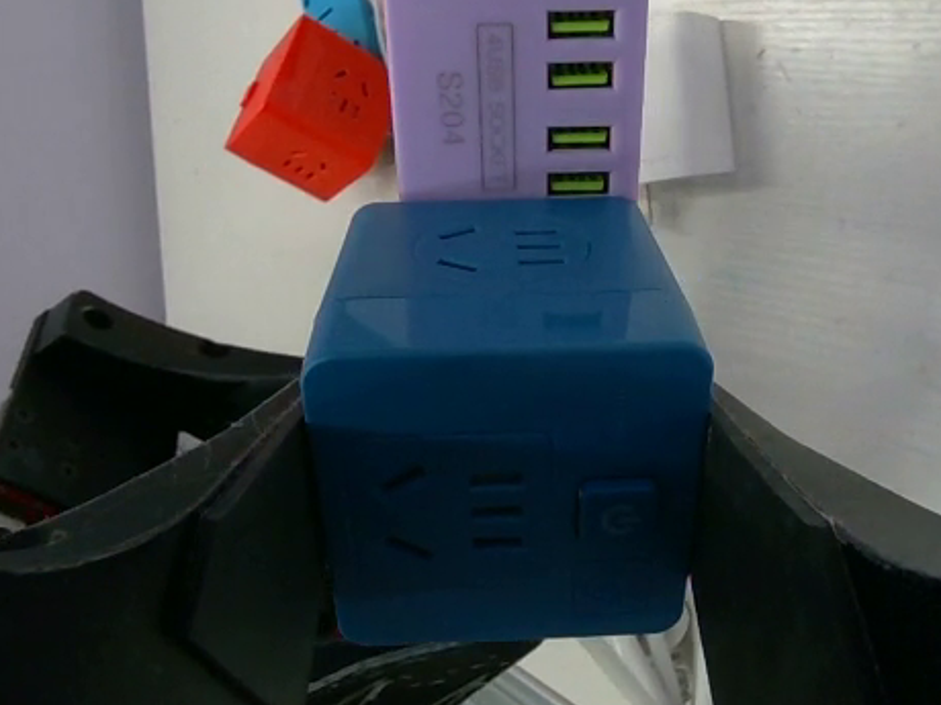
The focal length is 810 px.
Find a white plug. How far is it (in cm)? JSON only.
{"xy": [686, 109], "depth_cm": 26.9}
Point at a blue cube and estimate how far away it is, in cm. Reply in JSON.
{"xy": [508, 372], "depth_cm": 11.3}
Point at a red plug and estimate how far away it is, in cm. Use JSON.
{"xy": [311, 127], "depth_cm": 36.9}
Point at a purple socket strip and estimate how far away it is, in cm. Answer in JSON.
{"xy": [516, 25], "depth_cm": 14.4}
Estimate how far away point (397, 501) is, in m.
0.121
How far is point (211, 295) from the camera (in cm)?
62.4
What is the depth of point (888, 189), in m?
0.254
